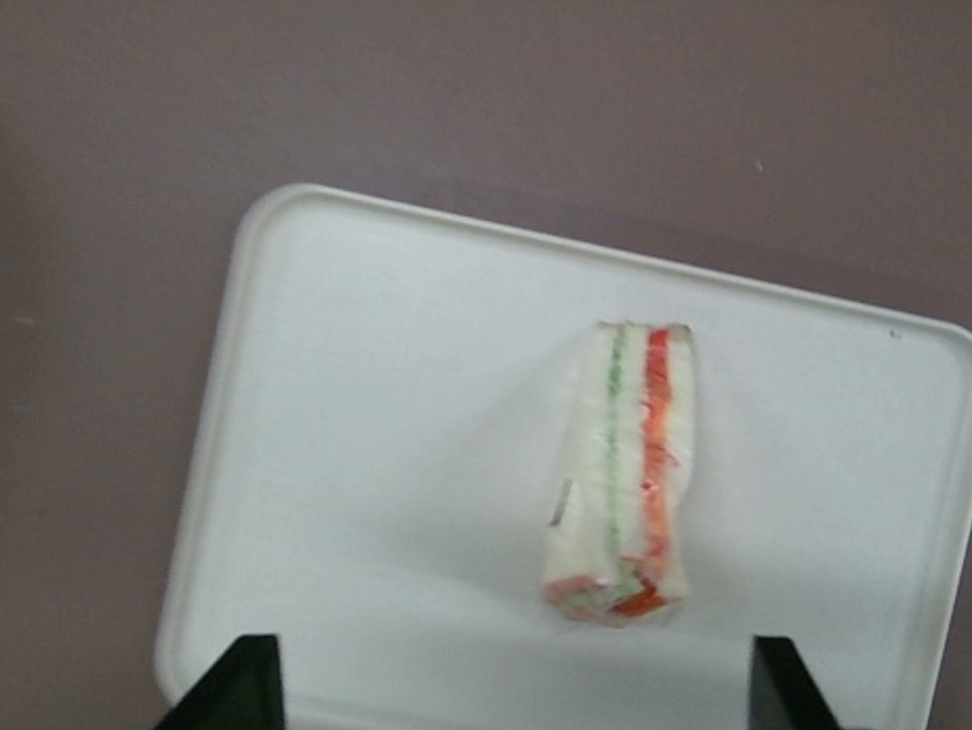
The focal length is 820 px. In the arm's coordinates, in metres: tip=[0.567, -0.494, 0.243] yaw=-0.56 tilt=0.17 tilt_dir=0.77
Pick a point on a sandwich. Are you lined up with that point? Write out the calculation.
Sandwich: at (630, 470)
Where the gripper would land: (538, 493)
Offset right in the image ≈ 0.045 m
Offset up in the image ≈ 0.011 m
Image right, in the arm's axes = (cos(yaw), sin(yaw)) = (cos(-0.56), sin(-0.56)) = (0.847, -0.531)
Image up, in the arm's axes = (-sin(yaw), cos(yaw)) = (0.531, 0.847)
Move = offset right · image right + offset up · image up = 0.045 · (0.847, -0.531) + 0.011 · (0.531, 0.847) = (0.044, -0.015) m
Goal = tip + move = (0.567, -0.494) + (0.044, -0.015) = (0.611, -0.509) m
Distance to move = √(0.044² + (-0.015)²) = 0.046 m
Lined up (within 0.02 m)? 0.046 ≥ 0.02, so no
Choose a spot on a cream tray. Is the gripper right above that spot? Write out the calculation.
Cream tray: at (367, 419)
Where the gripper would land: (538, 493)
Offset right in the image ≈ -0.083 m
Offset up in the image ≈ 0.038 m
Image right, in the arm's axes = (cos(yaw), sin(yaw)) = (cos(-0.56), sin(-0.56)) = (0.847, -0.531)
Image up, in the arm's axes = (-sin(yaw), cos(yaw)) = (0.531, 0.847)
Move = offset right · image right + offset up · image up = -0.083 · (0.847, -0.531) + 0.038 · (0.531, 0.847) = (-0.050, 0.076) m
Goal = tip + move = (0.567, -0.494) + (-0.050, 0.076) = (0.517, -0.418) m
Distance to move = √((-0.050)² + 0.076²) = 0.091 m
Lined up (within 0.02 m)? 0.091 ≥ 0.02, so no
